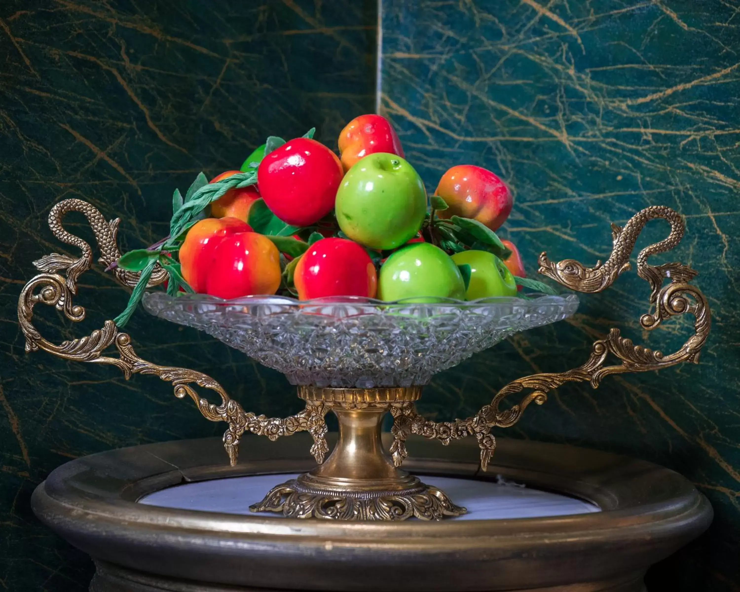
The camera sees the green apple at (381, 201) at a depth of 98.0 centimetres.
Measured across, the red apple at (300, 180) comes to 6.8 centimetres.
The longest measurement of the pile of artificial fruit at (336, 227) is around 30.9 centimetres.
